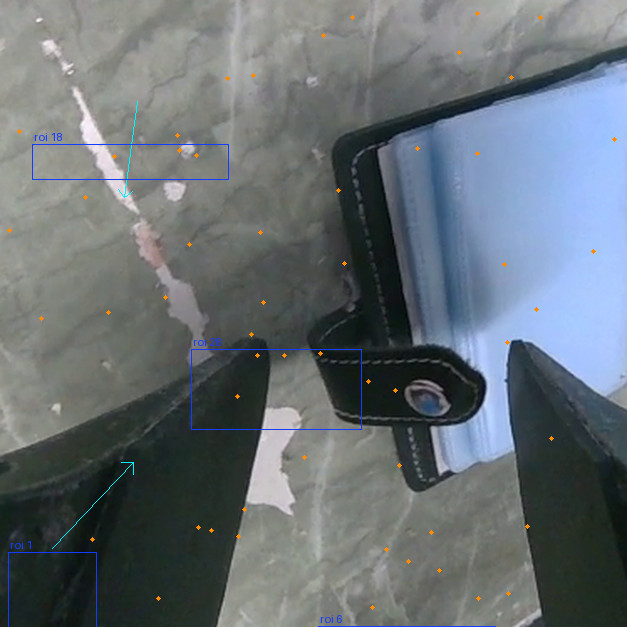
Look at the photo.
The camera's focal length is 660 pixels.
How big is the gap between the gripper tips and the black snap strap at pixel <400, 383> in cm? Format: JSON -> {"value_cm": 2.2}
